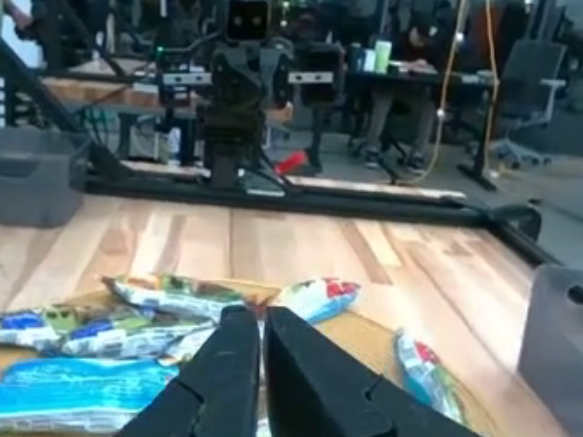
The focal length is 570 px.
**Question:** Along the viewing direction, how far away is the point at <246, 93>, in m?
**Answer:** 0.587m

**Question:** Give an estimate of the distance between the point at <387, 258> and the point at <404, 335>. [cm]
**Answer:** 23.3cm

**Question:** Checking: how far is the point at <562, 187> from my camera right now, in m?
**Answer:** 4.995m

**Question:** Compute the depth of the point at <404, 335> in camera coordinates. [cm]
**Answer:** 43.1cm

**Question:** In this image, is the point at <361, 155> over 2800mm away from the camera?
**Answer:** yes

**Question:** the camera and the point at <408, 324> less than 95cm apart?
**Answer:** yes

